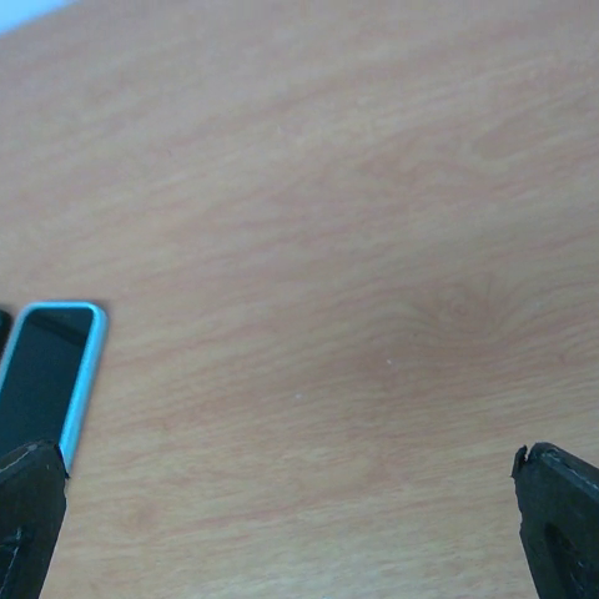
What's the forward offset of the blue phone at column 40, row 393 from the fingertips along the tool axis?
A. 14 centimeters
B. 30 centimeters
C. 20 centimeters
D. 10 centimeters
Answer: C.
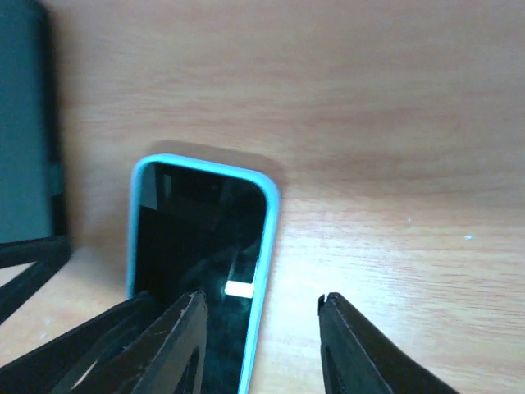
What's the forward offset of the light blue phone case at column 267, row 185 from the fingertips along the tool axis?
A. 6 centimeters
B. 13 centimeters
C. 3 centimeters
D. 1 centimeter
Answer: A.
